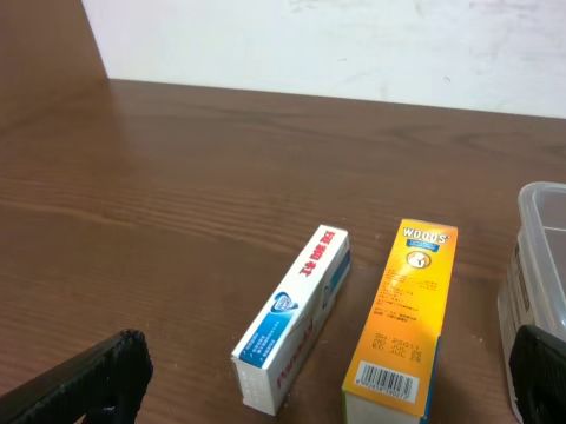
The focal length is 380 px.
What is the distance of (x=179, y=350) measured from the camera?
0.899 ft

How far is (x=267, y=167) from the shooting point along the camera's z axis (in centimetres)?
45.3

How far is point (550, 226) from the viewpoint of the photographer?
24.3cm

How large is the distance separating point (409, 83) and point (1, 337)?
54.0cm

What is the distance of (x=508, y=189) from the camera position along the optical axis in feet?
1.29

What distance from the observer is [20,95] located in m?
0.59

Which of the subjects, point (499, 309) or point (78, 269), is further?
point (78, 269)

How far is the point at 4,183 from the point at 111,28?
0.34 meters

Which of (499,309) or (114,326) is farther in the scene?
(114,326)

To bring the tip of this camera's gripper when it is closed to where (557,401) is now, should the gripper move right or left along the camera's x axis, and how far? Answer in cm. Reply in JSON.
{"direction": "right", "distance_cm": 4.2}

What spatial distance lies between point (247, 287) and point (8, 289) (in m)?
0.19

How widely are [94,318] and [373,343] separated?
21.4cm

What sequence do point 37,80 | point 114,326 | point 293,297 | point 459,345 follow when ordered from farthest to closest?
point 37,80
point 114,326
point 459,345
point 293,297

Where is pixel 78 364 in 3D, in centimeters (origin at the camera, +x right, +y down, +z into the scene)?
(-4.1, 3.1, 8.0)

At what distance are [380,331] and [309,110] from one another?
0.42 meters

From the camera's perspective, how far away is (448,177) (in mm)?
415

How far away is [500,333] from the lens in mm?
260

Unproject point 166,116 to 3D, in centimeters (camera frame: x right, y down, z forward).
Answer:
(-16.9, -14.2, 58.4)

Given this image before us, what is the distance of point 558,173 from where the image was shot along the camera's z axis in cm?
40.8

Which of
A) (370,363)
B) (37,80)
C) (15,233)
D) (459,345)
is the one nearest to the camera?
(370,363)

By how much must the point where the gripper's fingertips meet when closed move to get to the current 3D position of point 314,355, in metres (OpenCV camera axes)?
(0.013, 0.065, 0.167)

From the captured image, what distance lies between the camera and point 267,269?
0.33 meters

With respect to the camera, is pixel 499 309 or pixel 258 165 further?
pixel 258 165

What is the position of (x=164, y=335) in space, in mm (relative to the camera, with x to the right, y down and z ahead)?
(-84, 89, 285)

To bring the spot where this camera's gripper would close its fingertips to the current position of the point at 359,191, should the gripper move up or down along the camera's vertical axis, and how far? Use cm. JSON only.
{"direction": "up", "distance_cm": 5.6}

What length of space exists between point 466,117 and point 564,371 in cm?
53.8

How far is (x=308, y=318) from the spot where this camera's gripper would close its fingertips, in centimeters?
15.1
